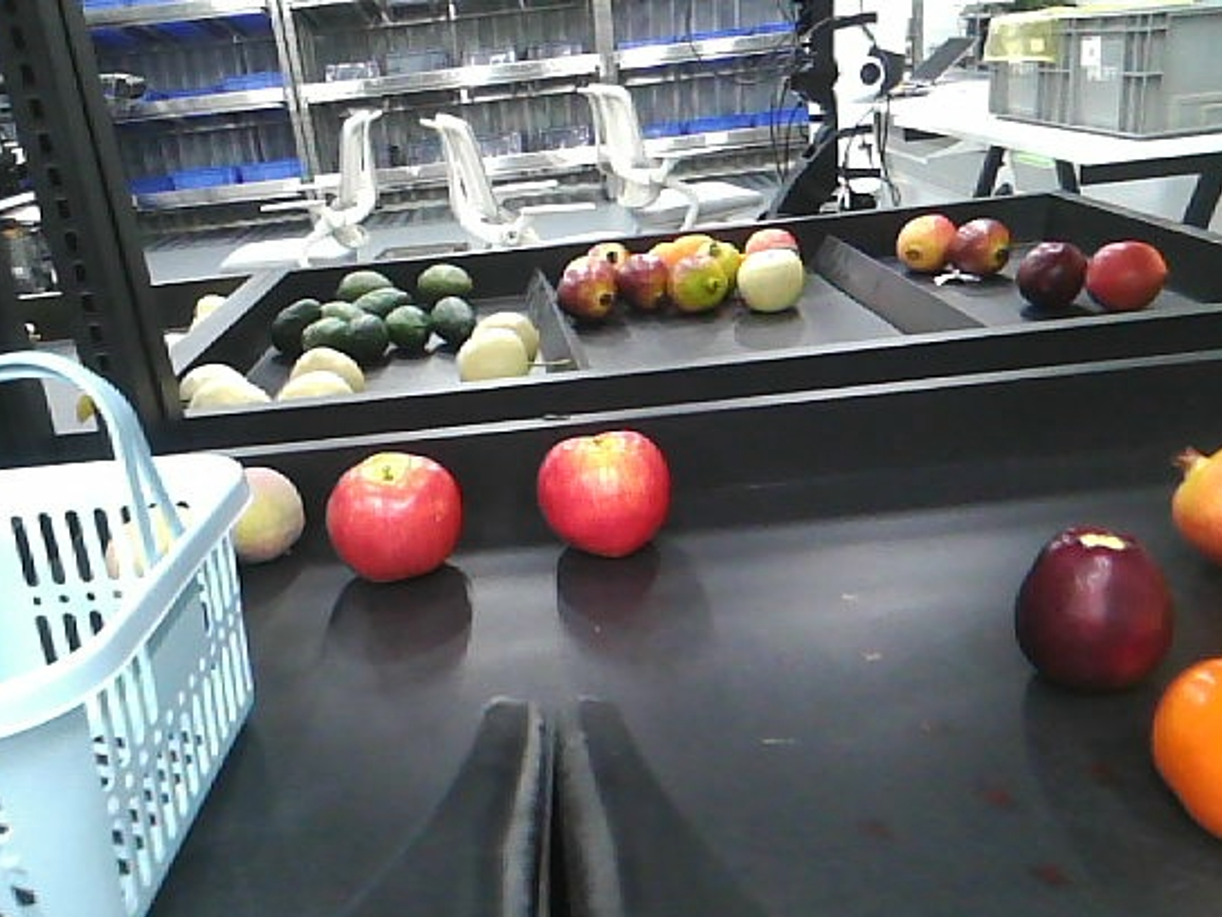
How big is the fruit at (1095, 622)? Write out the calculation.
Actual size ≈ 8.3 cm
Edge pixels: (1095, 529), (1095, 688)
Apparent size = 688 - 529 = 159 px
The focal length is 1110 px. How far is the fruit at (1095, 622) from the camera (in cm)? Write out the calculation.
Distance = focal length · actual size / apparent size = 1110 · 8.3 / 159 = 57.9 cm
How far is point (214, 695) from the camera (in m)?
0.59
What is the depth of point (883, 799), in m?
0.53
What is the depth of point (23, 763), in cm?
42.8
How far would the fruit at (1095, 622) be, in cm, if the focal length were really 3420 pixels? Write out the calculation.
Distance = focal length · actual size / apparent size = 3420 · 8.3 / 159 = 178.5 cm
